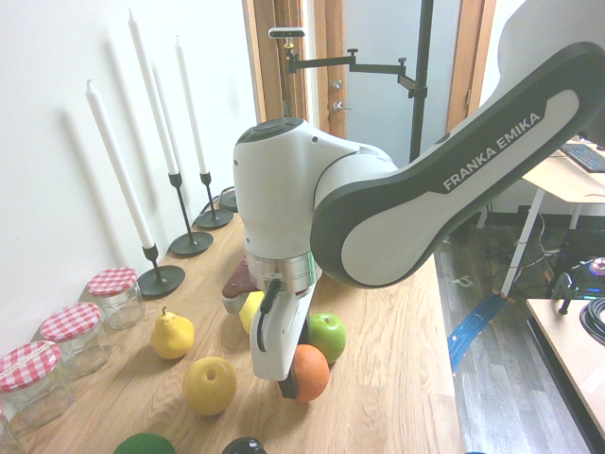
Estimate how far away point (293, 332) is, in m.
0.43
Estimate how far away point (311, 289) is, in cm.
51.7
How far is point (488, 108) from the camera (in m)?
0.28
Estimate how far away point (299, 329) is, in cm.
45.3
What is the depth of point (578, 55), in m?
0.26
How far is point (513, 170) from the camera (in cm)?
28.3
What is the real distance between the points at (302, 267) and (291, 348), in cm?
9.5
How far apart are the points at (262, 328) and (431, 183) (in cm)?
20.7
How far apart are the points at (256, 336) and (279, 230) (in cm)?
11.0
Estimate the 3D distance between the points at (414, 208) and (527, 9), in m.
0.20
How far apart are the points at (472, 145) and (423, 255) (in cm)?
9.1
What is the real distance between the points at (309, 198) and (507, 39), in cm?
21.8
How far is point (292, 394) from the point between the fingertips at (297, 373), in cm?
3.9
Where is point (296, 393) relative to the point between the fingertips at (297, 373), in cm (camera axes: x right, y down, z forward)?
-0.1, 1.2, -4.0
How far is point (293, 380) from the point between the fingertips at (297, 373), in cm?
6.1
